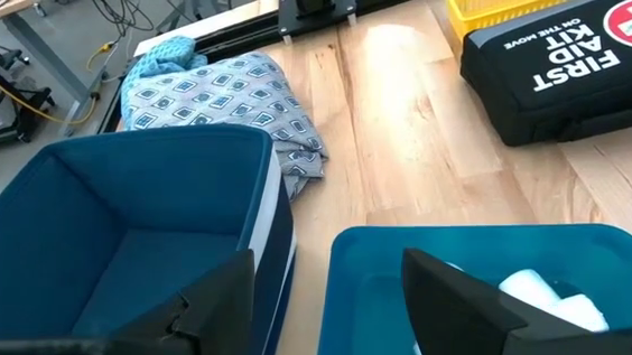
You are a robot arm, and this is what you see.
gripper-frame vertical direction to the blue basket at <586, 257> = down
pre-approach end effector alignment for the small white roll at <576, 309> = right: 15.7 centimeters, down: 7.5 centimeters
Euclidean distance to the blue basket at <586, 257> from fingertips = 21.8 centimeters
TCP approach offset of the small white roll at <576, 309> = 8.1 centimeters
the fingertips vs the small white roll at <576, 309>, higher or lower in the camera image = higher
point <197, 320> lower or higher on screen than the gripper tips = lower
